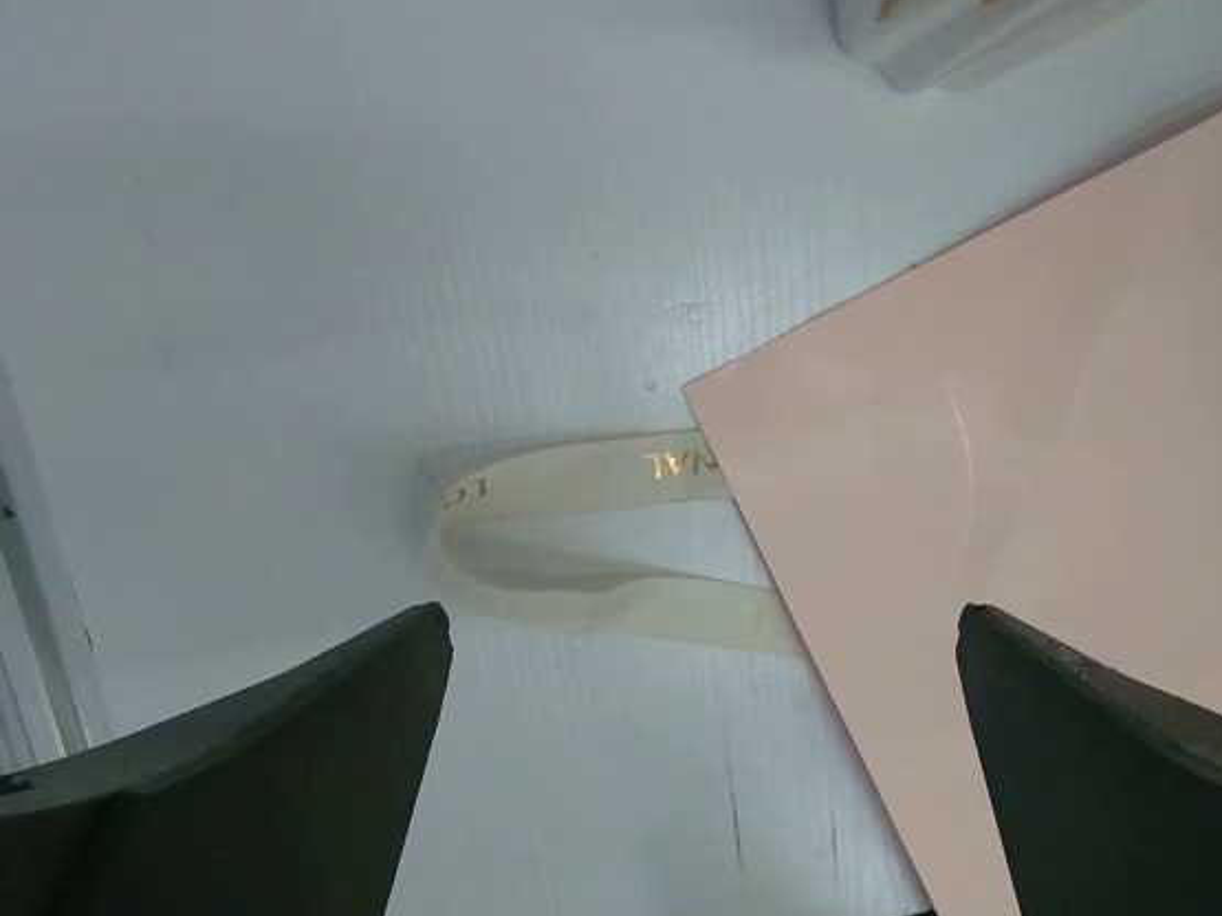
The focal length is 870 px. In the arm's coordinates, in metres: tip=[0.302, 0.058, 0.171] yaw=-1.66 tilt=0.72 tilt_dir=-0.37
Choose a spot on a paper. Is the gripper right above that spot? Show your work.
Paper: at (1117, 423)
Where the gripper would land: (598, 487)
Offset right in the picture ≈ 0.201 m
Offset up in the picture ≈ 0.018 m
Picture right, in the arm's axes = (cos(yaw), sin(yaw)) = (cos(-1.66), sin(-1.66)) = (-0.089, -0.996)
Picture up, in the arm's axes = (-sin(yaw), cos(yaw)) = (0.996, -0.089)
Move = offset right · picture right + offset up · picture up = 0.201 · (-0.089, -0.996) + 0.018 · (0.996, -0.089) = (0.000, -0.202) m
Target = tip + move = (0.302, 0.058) + (0.000, -0.202) = (0.302, -0.144) m
Distance to move = √(0.000² + (-0.202)²) = 0.202 m
Lined up (within 0.02 m)? 0.202 ≥ 0.02, so no
